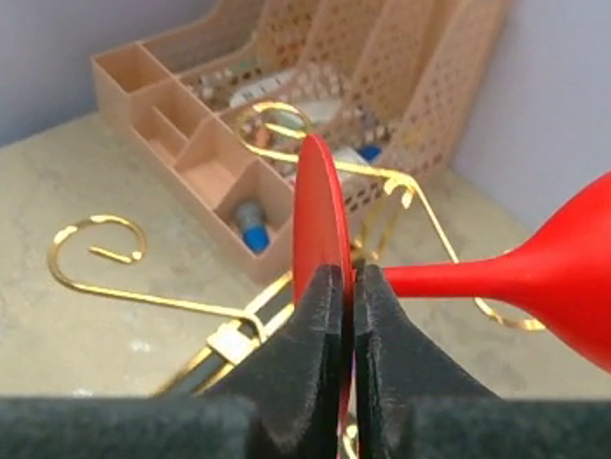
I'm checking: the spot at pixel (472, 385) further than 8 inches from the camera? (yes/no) No
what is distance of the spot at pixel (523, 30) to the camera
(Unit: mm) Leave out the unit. 721
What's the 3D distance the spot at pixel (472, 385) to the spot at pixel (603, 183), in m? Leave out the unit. 0.117
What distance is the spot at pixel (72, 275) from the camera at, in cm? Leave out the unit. 71.9
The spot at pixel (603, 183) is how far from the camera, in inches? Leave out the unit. 7.0
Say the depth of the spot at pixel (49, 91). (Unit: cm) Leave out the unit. 86.4
